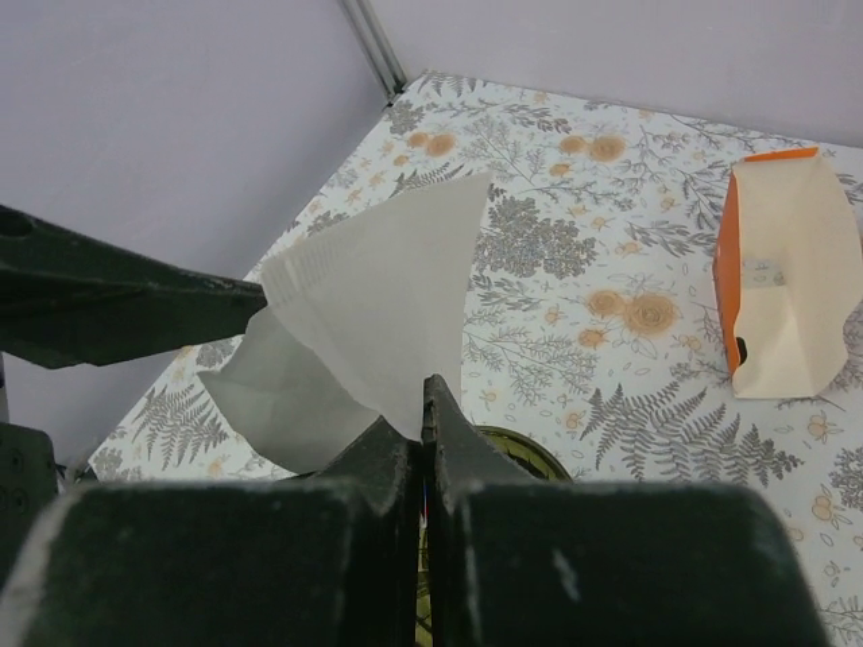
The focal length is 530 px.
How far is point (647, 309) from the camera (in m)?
0.48
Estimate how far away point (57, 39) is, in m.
0.51
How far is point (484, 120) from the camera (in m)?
0.69
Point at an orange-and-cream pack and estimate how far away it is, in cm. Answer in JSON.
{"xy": [789, 259], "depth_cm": 42.7}
